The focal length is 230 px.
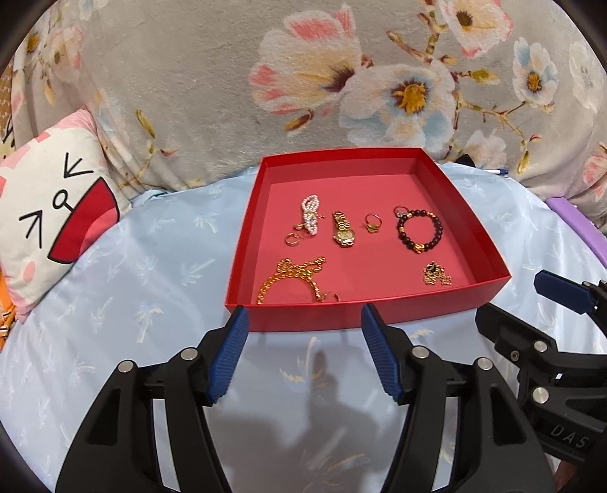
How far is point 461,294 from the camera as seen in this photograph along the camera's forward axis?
15.2 centimetres

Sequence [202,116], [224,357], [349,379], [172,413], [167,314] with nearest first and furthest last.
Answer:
[172,413] → [224,357] → [349,379] → [167,314] → [202,116]

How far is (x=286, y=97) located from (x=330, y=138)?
109 mm

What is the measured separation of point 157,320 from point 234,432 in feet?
0.462

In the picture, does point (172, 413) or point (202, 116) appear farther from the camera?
point (202, 116)

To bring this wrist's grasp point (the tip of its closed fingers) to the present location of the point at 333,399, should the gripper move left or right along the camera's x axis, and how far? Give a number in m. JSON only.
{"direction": "right", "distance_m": 0.022}

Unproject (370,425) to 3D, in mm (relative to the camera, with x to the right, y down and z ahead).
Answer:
(46, 123, 121)

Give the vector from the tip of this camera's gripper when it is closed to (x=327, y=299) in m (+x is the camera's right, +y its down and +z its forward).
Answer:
(0.022, 0.014, 0.079)

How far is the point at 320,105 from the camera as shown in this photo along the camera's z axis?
1.090 feet

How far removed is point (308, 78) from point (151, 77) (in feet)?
0.900

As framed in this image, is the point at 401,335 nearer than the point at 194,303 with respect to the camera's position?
Yes

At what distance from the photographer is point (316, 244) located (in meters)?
0.257

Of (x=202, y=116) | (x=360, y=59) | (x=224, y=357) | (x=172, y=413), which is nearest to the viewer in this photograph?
(x=172, y=413)

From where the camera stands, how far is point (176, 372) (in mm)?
60

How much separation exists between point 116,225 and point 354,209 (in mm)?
404

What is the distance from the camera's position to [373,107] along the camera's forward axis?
328mm

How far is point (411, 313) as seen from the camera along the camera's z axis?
0.170 m

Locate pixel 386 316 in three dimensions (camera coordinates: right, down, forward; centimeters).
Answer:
(6.6, 5.6, 17.2)

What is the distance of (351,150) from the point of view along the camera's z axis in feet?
1.023

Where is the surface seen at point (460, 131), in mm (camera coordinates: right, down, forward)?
(306, -225, 338)

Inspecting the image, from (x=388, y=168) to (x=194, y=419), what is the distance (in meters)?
0.367

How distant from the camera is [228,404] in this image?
139 mm

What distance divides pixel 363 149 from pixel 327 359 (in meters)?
0.278

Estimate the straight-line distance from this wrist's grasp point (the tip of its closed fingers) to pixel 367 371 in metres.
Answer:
0.082

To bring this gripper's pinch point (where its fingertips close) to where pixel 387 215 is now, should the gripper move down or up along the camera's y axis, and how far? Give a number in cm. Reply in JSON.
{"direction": "up", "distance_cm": 7.3}

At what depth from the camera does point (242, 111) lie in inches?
13.20

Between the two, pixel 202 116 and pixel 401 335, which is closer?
pixel 401 335
